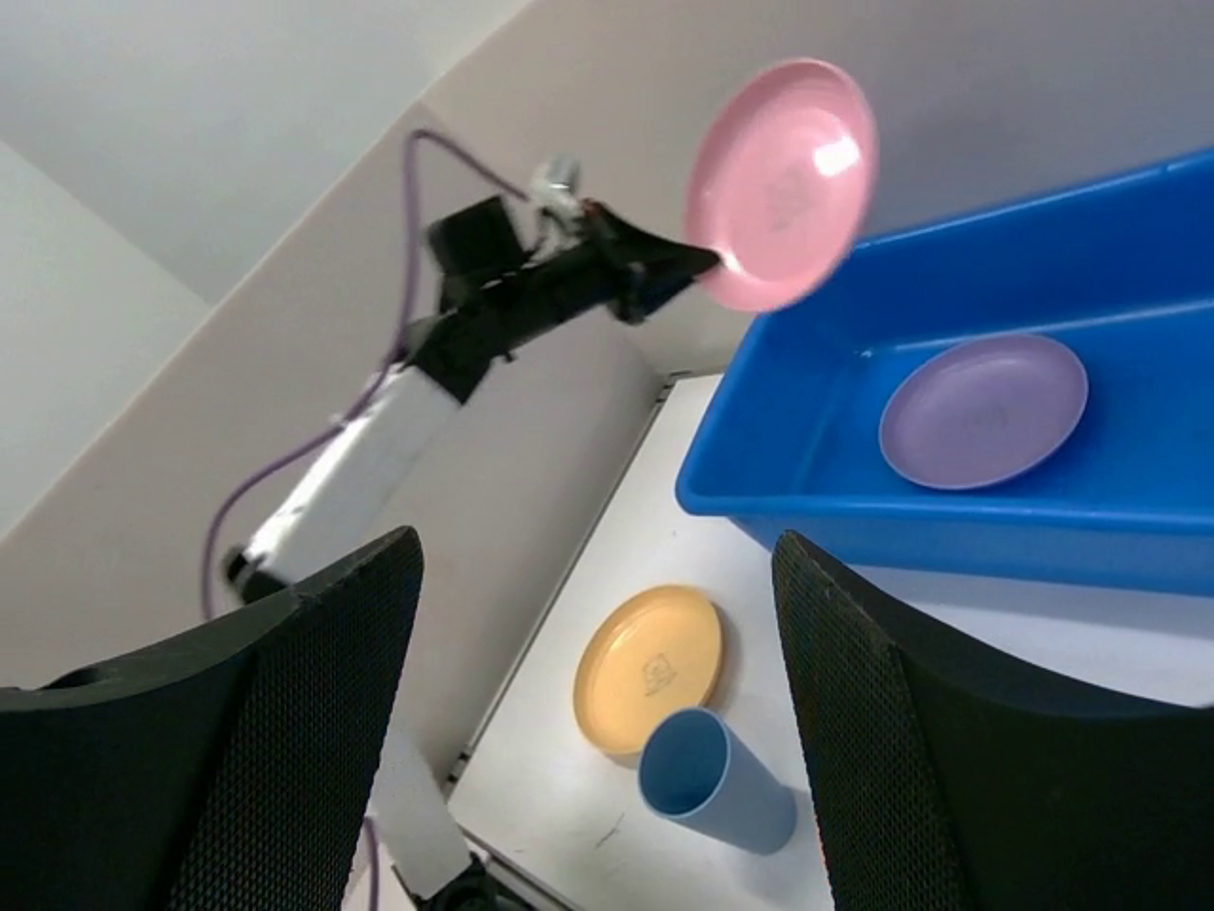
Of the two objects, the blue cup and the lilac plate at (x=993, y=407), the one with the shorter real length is the blue cup.
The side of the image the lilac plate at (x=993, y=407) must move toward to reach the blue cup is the left.
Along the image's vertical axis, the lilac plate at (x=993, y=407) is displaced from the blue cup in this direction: up.
